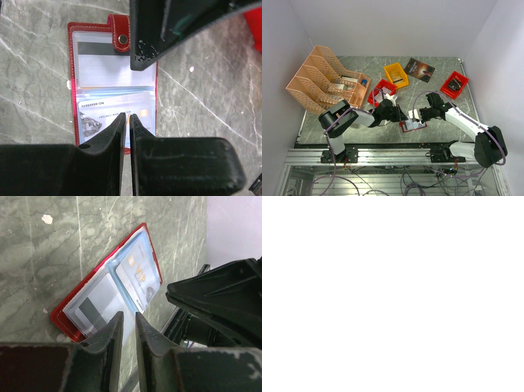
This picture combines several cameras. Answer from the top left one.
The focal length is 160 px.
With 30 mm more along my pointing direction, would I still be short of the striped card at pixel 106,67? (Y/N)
Y
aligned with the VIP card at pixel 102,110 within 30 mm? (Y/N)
N
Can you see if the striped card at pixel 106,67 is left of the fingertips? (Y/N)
Y
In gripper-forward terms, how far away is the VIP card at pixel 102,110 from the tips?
Approx. 24 mm.
